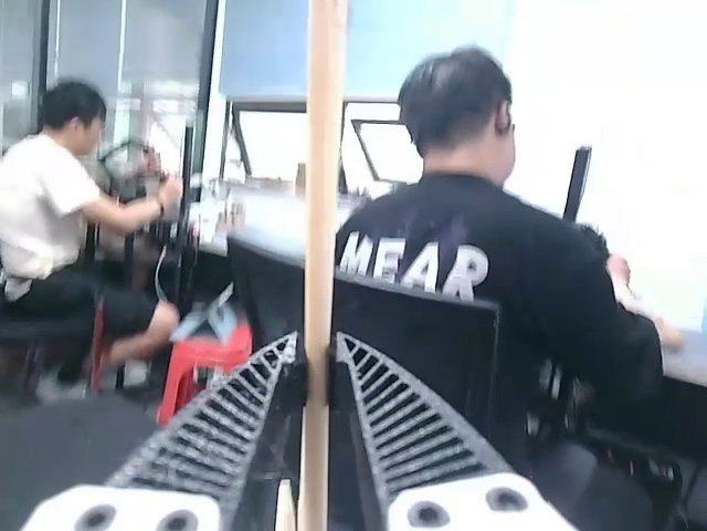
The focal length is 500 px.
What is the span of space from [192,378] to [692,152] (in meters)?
1.766

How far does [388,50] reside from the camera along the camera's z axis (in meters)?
2.180

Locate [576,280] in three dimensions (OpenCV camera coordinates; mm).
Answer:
(281, 27, 619)

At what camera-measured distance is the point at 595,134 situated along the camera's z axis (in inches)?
70.45

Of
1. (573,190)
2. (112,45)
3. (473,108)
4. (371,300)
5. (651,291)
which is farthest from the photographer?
(112,45)

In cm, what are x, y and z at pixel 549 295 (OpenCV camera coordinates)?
(25.0, 4.6, 62.1)

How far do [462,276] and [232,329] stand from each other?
117.0cm

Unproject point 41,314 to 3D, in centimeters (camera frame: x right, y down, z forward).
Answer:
(-96.4, 17.7, 158.7)

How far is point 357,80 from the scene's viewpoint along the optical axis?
2266 millimetres

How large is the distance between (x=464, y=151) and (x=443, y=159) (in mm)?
33

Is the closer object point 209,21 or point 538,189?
point 538,189

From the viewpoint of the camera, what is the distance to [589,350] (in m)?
0.641

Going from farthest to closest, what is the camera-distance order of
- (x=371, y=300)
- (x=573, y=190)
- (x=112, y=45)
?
(x=112, y=45) → (x=573, y=190) → (x=371, y=300)

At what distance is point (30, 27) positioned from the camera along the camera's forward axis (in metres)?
2.345

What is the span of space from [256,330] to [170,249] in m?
1.265

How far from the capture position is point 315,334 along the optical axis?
131 mm

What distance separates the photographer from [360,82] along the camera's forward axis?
2257 mm

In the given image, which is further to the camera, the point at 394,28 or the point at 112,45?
the point at 112,45

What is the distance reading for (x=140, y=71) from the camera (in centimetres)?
268.3

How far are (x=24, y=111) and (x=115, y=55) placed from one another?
1.756 ft

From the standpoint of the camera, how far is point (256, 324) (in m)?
0.766

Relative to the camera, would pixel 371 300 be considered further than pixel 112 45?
No

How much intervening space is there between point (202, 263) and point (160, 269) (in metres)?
0.179
